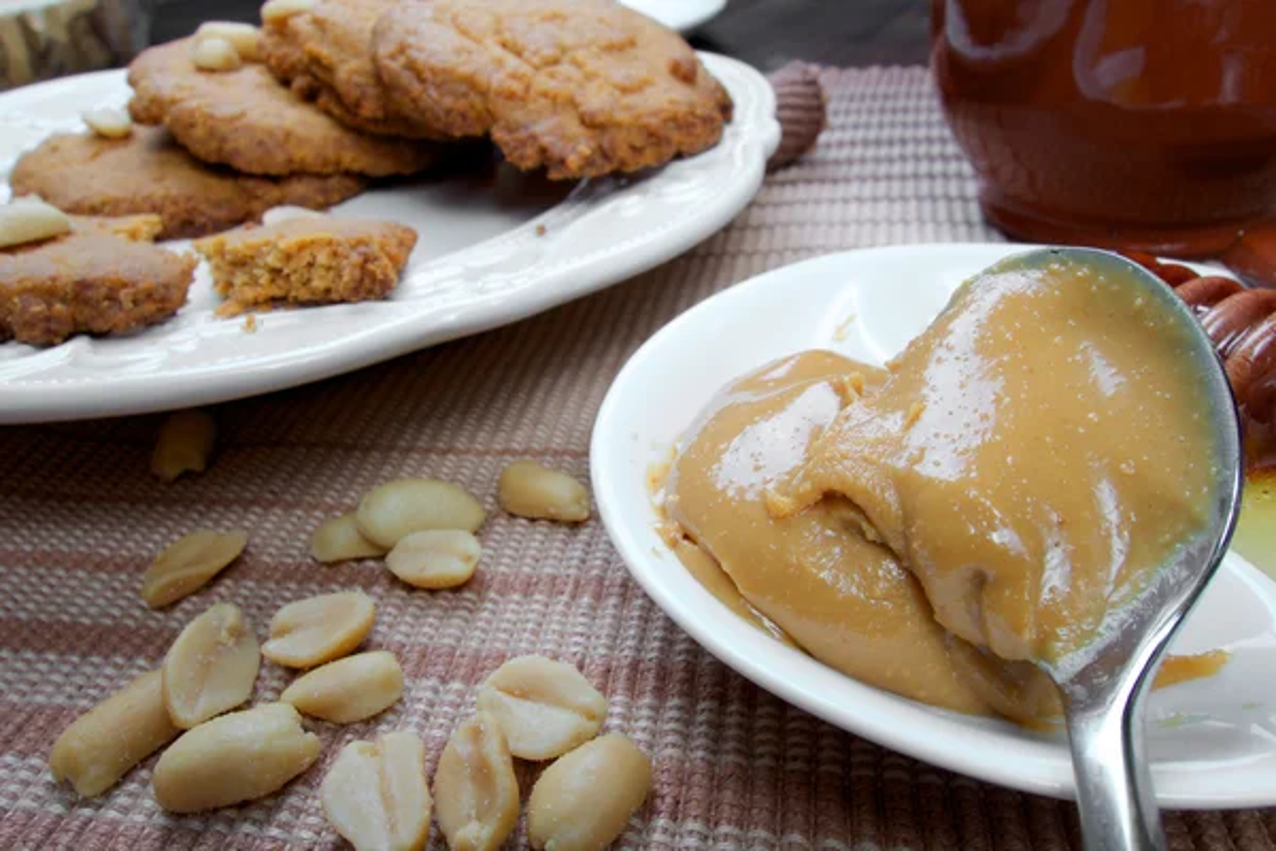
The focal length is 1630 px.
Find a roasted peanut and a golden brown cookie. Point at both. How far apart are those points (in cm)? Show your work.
Roasted peanut: pixel (234, 760), depth ~ 17.3 cm
Golden brown cookie: pixel (162, 181), depth ~ 26.8 cm
Offset across the image ~ 8.4 cm
Depth offset = 26.8 - 17.3 = 9.5 cm
Total distance = sqrt(offset across the image**2 + depth offset**2) = sqrt(8.4**2 + 9.5**2) = 12.7 cm
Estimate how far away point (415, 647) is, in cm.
19.2
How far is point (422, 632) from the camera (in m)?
0.194
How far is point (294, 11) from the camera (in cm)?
28.4
